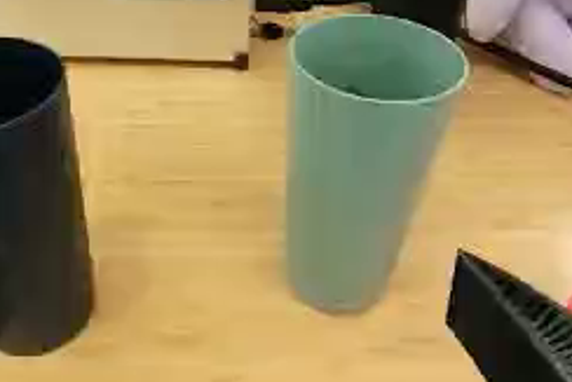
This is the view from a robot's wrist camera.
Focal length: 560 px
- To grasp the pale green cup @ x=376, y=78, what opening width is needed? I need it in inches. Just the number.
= 2.8
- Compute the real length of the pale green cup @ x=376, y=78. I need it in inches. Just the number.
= 6.8
